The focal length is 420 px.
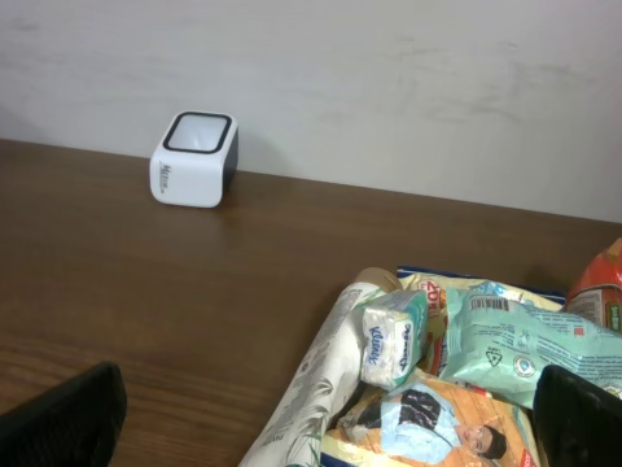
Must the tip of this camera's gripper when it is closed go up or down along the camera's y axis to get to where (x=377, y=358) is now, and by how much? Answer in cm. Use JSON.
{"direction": "down", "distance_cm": 4.3}

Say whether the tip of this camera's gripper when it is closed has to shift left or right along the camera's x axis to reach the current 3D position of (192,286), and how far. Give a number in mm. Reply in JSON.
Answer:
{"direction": "left", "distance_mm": 114}

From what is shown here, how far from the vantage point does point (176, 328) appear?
0.35m

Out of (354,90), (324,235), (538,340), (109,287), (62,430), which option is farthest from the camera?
(354,90)

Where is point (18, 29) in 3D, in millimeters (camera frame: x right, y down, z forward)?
(-422, -295, 620)

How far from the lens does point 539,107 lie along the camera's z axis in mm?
532

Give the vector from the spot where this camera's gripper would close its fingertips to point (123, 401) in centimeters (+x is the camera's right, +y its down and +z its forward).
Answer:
(-4.7, 0.4, 0.4)

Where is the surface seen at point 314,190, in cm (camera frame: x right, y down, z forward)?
(0.6, -6.3, 60.8)

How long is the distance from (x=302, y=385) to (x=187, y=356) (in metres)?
0.11

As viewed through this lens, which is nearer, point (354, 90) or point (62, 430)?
point (62, 430)

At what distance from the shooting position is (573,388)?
0.08 metres

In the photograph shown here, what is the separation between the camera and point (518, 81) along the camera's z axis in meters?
0.52

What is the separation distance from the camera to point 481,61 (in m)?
0.52

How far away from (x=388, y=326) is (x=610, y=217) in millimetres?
507

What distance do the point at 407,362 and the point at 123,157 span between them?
576mm

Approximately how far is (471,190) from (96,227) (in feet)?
1.62

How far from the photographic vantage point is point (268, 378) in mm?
309

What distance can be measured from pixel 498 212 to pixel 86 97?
0.64 metres

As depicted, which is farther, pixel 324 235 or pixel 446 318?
pixel 324 235

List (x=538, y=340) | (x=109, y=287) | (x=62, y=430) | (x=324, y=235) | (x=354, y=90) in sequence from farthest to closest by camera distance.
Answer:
(x=354, y=90)
(x=324, y=235)
(x=109, y=287)
(x=538, y=340)
(x=62, y=430)

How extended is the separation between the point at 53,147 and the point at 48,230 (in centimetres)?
28.6

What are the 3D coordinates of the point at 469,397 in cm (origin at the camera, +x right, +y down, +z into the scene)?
(9.1, 9.4, 23.6)

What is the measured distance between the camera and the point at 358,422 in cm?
23.9

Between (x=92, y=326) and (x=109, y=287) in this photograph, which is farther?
(x=109, y=287)

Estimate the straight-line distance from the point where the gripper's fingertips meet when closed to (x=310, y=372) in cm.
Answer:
18.1

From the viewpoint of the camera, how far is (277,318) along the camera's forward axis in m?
0.37

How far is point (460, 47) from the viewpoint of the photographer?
1.695 feet
